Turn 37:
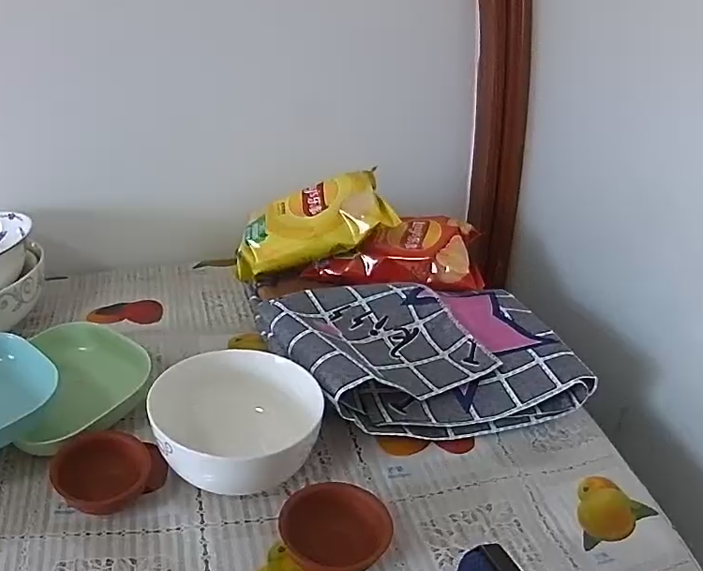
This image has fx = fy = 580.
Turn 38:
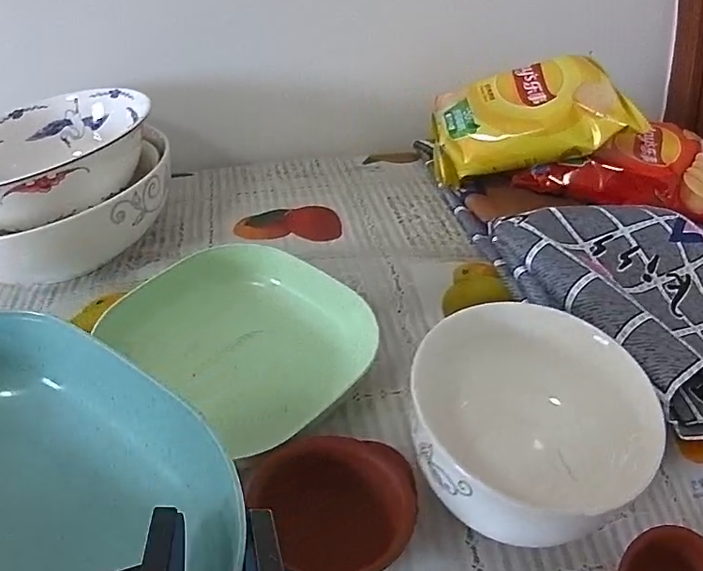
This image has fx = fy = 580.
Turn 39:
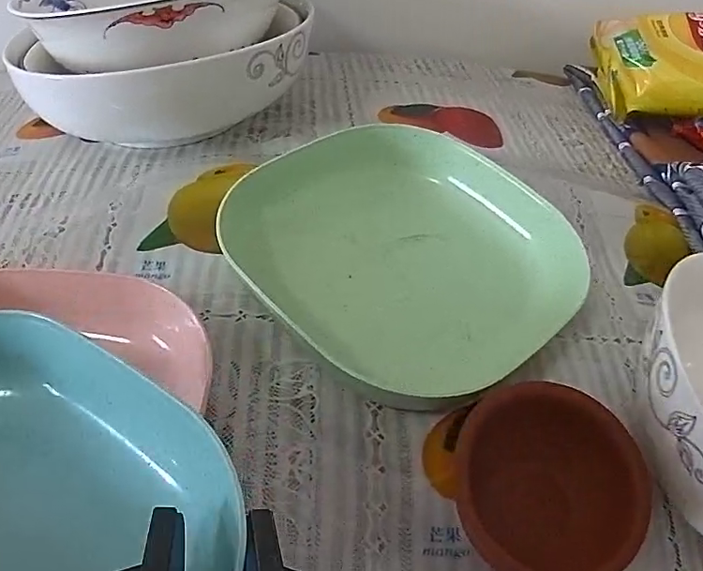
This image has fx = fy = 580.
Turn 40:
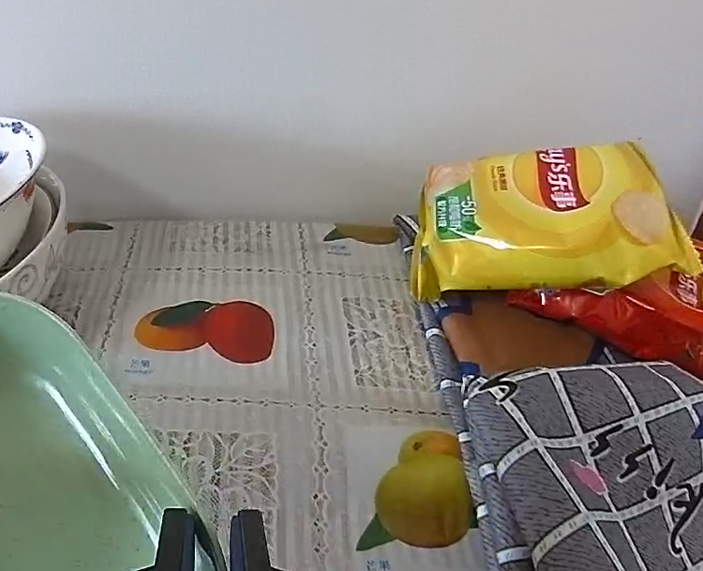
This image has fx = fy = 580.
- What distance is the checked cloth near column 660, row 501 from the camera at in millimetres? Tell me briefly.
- 253 mm or so.
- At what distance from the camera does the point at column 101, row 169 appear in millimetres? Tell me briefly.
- The depth is 401 mm.
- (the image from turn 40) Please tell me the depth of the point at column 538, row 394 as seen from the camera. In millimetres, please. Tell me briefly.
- It's about 276 mm away.
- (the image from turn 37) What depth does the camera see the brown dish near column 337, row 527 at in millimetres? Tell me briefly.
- I'd say 341 mm.
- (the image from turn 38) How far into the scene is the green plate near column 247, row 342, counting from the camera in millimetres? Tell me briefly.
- Somewhere near 342 mm.
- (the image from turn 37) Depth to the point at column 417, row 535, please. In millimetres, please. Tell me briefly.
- Roughly 364 mm.
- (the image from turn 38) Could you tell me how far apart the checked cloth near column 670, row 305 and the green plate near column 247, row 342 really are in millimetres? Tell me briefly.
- Close to 280 mm.
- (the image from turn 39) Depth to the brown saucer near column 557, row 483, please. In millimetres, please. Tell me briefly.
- 179 mm, roughly.
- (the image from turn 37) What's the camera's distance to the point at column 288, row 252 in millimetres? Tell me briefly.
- 620 mm.
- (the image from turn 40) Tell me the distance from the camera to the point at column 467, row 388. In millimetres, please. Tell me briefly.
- 293 mm from the camera.
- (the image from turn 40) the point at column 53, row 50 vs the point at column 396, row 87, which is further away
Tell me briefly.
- Looks like the point at column 396, row 87.
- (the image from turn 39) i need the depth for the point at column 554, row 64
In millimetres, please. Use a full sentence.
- The camera is 481 mm from the point at column 554, row 64.
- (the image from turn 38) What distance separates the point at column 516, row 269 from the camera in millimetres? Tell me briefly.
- It's roughly 367 mm from the lens.
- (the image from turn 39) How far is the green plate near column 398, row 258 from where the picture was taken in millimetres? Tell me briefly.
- Maybe 271 mm.
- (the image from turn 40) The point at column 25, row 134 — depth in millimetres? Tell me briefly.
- It's roughly 320 mm from the lens.
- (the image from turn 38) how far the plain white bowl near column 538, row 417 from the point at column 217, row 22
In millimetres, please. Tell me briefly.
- I'd say 412 mm.
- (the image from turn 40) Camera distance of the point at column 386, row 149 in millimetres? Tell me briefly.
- Close to 438 mm.
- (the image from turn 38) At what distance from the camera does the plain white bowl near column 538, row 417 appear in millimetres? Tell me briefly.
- Depth: 288 mm.
